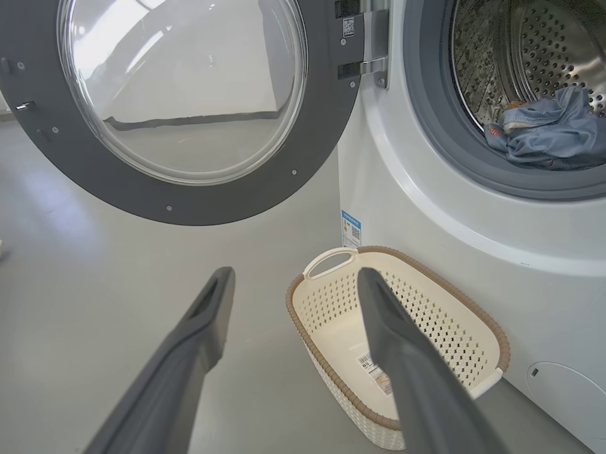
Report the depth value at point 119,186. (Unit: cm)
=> 42.1 cm or so.
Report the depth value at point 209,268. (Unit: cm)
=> 75.2 cm or so.
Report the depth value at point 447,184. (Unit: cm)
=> 42.5 cm or so.
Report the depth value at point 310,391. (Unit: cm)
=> 48.2 cm or so.
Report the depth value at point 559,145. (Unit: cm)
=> 33.9 cm or so.
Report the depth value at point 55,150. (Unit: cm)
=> 37.1 cm or so.
